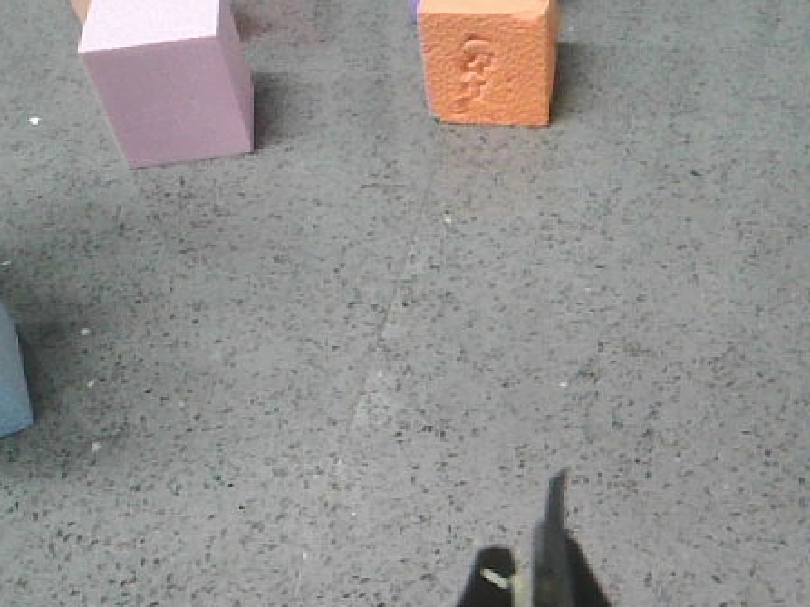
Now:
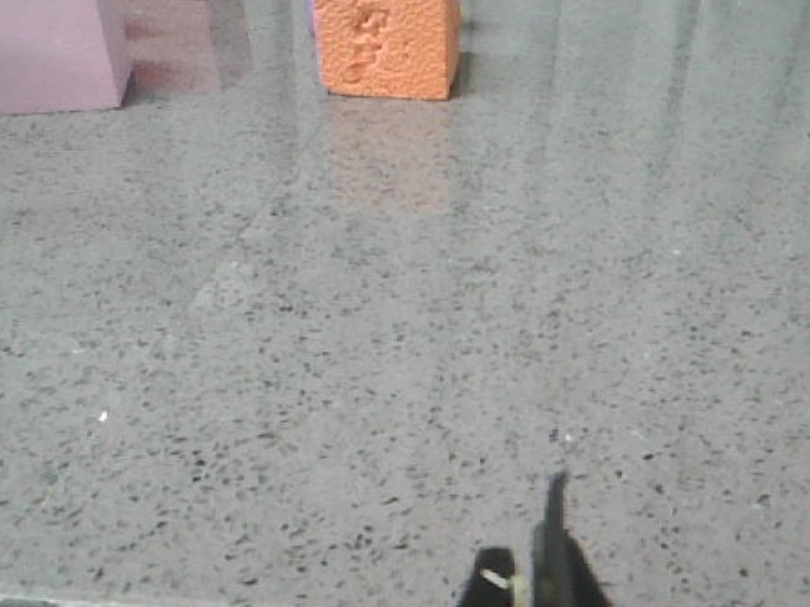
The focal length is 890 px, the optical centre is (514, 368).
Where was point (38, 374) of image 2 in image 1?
[247, 507]
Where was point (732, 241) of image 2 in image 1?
out of view
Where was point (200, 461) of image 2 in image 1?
[381, 603]
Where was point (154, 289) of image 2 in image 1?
[320, 404]
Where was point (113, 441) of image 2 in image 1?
[315, 581]
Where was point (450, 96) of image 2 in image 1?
[550, 121]
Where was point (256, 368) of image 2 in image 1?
[411, 501]
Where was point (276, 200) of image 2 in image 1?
[405, 284]
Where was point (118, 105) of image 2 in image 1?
[251, 150]
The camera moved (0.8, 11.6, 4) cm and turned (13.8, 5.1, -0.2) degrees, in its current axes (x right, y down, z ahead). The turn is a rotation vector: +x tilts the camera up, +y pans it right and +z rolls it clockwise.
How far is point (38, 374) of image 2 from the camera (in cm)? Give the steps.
In image 1: (247, 507)
Lens distortion: small
With the camera's turn undone = (247, 507) rotated by (-13.8, -5.1, 0.2) degrees = (134, 748)
Parallax in y = 748 − 374 = 374 px
Pixels from centre = 748 − 368 = 380 px
Depth = (focal length × move down − pixels from centre × move ahead) / parallax = (890 × 11.6 − 380 × 4) / 374 = (10324 − 1520) / 374 = 8804 / 374 = 23.5 cm
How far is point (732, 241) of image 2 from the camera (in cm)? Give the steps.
In image 1: out of view, so can't triangulate
Depth by eye ≈ 31.2 cm
